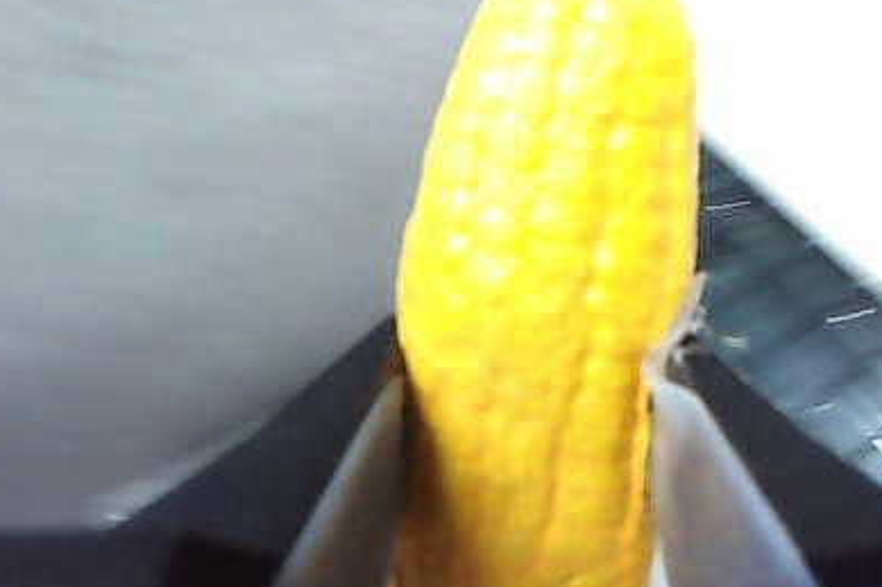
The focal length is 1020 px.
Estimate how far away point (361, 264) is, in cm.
48.3
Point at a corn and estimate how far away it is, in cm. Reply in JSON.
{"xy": [549, 220], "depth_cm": 11.1}
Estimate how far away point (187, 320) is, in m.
0.451
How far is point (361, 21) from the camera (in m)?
0.623
